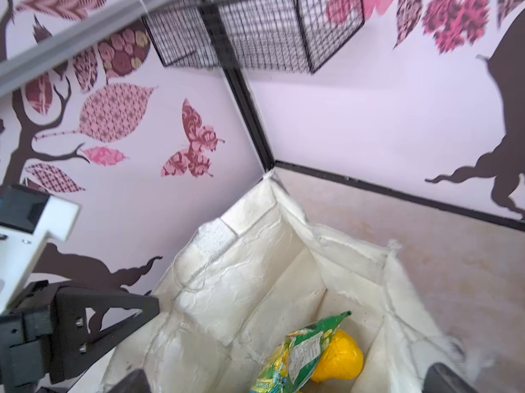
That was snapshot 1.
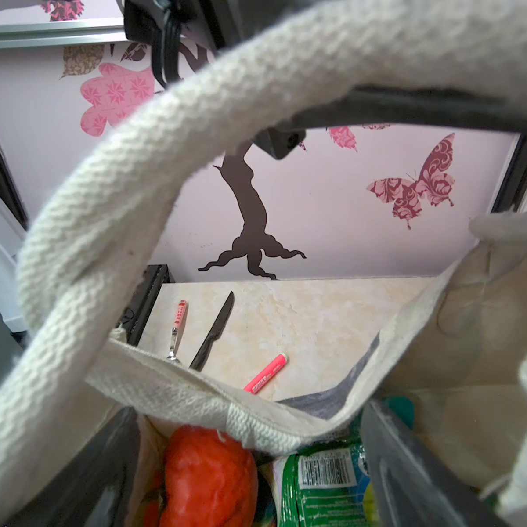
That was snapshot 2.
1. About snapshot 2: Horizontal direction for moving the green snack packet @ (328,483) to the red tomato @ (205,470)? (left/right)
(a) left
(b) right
a
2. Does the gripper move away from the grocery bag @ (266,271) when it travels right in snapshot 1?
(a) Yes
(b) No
a
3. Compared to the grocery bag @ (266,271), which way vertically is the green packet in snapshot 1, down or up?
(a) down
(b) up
a
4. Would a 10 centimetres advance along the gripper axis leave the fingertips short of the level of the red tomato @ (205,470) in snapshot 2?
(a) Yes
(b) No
b
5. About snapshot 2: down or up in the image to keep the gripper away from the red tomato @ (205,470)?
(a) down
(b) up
b
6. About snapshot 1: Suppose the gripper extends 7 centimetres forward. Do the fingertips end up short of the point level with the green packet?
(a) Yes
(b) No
a
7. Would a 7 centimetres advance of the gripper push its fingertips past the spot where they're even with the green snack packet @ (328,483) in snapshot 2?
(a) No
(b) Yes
b
